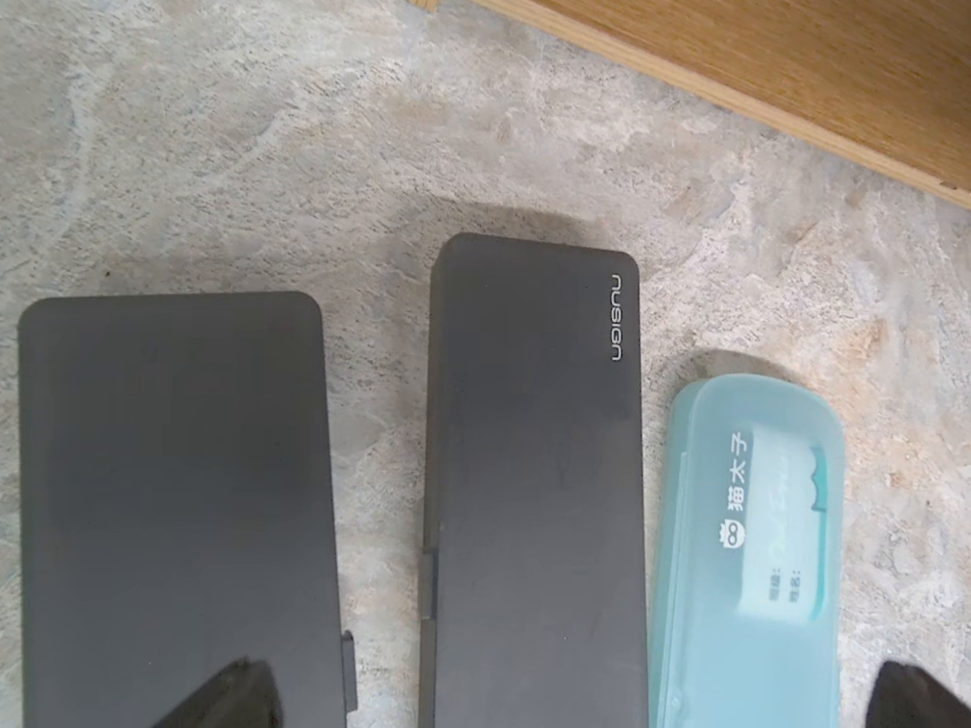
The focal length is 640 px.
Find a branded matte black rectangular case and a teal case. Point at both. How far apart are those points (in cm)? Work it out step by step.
Branded matte black rectangular case: at (535, 564), depth ≈ 19.4 cm
Teal case: at (746, 592), depth ≈ 22.9 cm
Difference in the image plane ≈ 7.6 cm
Depth difference = 22.9 − 19.4 = 3.5 cm
Straight-line distance = √(difference in the image plane² + depth difference²) = √(7.6² + 3.5²) = 8.4 cm
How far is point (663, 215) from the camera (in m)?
0.255
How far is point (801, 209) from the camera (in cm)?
28.4
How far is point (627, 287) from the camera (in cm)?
21.5
